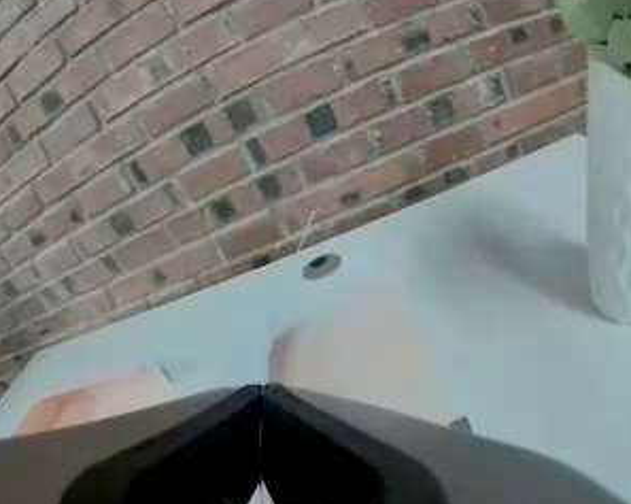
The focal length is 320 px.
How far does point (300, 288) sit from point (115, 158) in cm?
35.5

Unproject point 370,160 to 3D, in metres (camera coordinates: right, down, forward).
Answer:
(0.087, -0.140, 0.485)

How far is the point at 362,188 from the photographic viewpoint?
0.505m

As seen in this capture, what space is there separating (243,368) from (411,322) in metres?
0.188

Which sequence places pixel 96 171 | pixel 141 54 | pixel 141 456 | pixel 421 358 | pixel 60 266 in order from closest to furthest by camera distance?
pixel 141 456 → pixel 421 358 → pixel 141 54 → pixel 96 171 → pixel 60 266

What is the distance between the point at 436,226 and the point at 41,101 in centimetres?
63.9

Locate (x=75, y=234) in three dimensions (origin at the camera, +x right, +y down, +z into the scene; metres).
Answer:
(-0.433, -0.026, 0.483)

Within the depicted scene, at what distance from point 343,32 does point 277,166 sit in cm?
21.7

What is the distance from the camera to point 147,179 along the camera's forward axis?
0.457m

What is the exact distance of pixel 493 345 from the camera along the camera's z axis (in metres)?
0.259

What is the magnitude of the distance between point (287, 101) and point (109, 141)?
0.287m

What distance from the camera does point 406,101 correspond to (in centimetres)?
44.8

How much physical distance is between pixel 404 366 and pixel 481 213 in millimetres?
250

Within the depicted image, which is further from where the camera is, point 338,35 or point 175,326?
point 175,326

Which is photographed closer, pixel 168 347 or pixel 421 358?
pixel 421 358

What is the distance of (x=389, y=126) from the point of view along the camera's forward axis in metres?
0.463

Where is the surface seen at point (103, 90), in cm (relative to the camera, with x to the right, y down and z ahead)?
(-31.5, -24.4, 38.2)

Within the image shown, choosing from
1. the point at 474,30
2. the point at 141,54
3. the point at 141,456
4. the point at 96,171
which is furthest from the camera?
the point at 96,171

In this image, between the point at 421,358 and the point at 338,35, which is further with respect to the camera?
the point at 338,35

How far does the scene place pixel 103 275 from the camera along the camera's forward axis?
528mm

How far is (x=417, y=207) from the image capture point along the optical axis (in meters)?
0.493

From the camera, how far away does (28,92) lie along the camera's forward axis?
0.358 meters

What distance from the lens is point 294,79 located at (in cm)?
41.7
